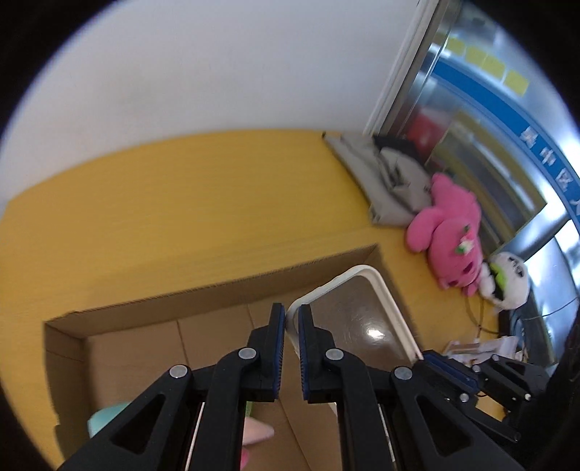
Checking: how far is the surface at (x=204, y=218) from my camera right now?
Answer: 35.3 cm
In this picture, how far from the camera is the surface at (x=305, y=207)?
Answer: 42.0 cm
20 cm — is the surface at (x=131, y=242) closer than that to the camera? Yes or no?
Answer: no
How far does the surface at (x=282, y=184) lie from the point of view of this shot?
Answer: 44.4 cm
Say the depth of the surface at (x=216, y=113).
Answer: 49.0 cm
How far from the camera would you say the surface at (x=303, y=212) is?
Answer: 41.1 cm
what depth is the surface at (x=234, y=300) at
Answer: 26.3 cm
